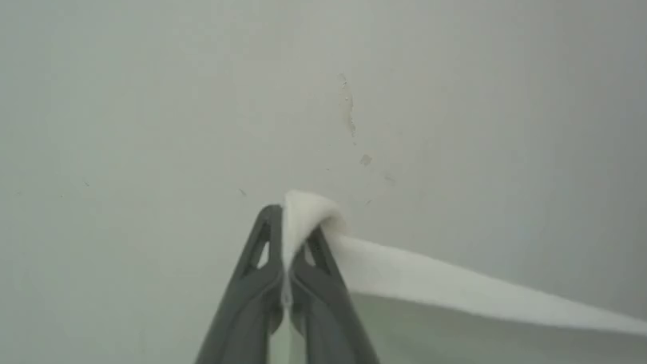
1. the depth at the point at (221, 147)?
It's about 51.9 cm away.
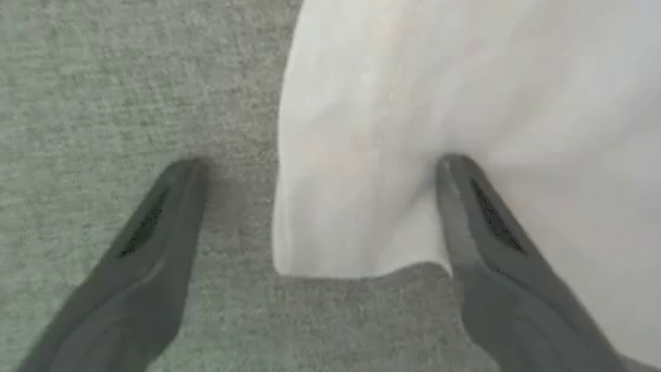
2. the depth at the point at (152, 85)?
It's about 9.4 cm away.
